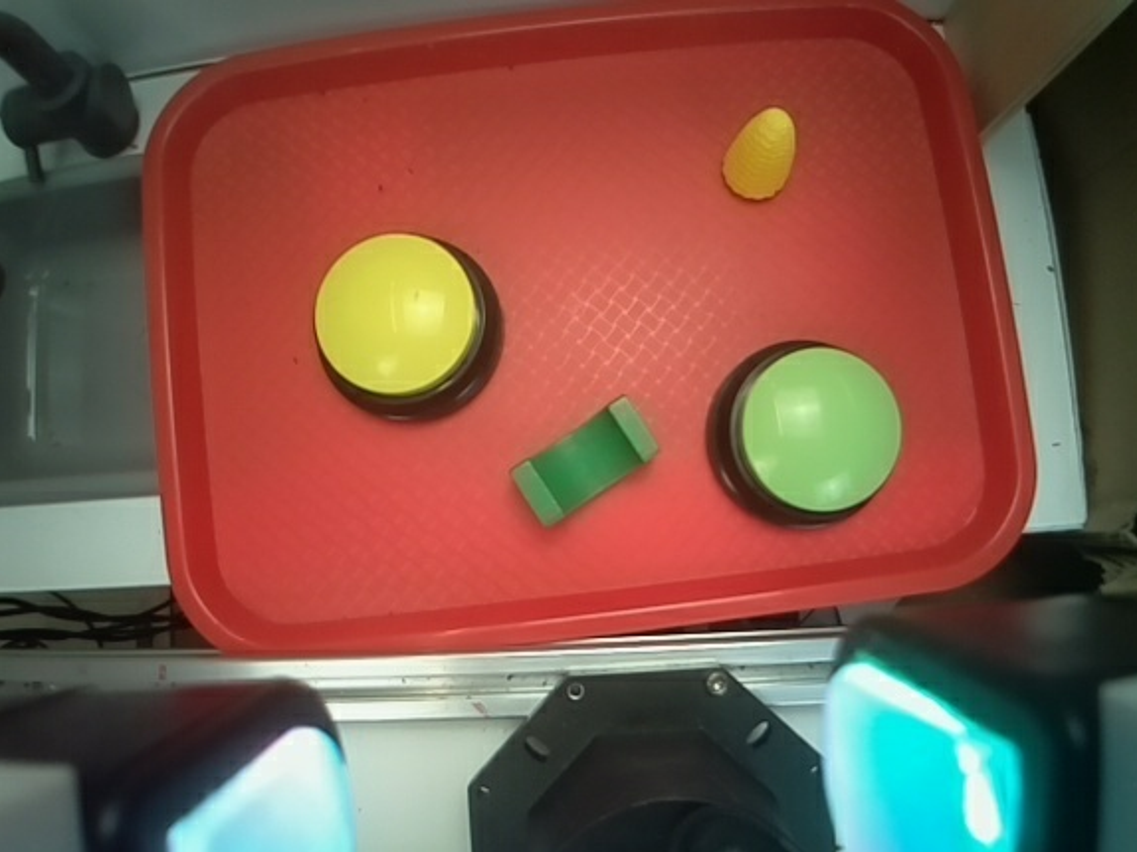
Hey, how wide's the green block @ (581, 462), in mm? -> 30 mm
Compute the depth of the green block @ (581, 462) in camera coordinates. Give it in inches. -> 11.6 in
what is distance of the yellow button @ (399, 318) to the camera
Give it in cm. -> 27.9 cm
